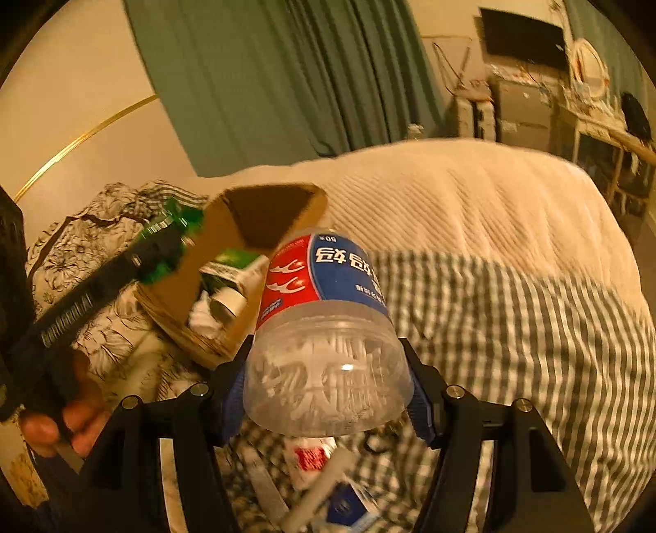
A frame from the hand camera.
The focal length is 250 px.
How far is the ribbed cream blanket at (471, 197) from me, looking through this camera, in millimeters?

Roughly 381 mm.

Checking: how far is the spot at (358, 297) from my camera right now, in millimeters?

Roughly 94 mm.

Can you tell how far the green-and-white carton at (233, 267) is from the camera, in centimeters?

Roughly 37.5 cm.

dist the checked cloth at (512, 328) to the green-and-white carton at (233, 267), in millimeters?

Roughly 390 mm.

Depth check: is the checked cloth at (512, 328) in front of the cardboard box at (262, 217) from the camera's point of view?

Yes.

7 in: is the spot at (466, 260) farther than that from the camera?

Yes.

